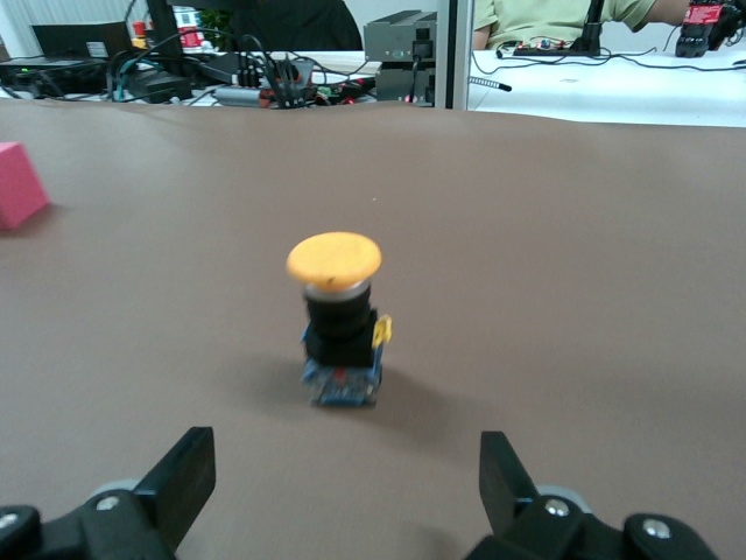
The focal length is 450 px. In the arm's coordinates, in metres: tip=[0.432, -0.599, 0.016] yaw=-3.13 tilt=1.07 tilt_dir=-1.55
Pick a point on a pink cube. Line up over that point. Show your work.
Pink cube: pixel (21, 191)
Going straight down, the gripper lands at: (353, 494)
Gap right in the picture: about -0.306 m
Gap up in the picture: about 0.282 m
Picture right, in the arm's axes = (cos(yaw), sin(yaw)) = (cos(-3.13), sin(-3.13)) = (-1.000, -0.012)
Picture up, in the arm's axes = (-sin(yaw), cos(yaw)) = (0.012, -1.000)
Move = gap right * picture right + gap up * picture up = -0.306 * (-1.000, -0.012) + 0.282 * (0.012, -1.000) = (0.309, -0.278) m
Target = tip + move = (0.432, -0.599) + (0.309, -0.278) = (0.741, -0.877) m
Length of the move = sqrt(0.309^2 + (-0.278)^2) = 0.416 m
Already lined up (within 0.02 m)? 0.416 >= 0.02, so no
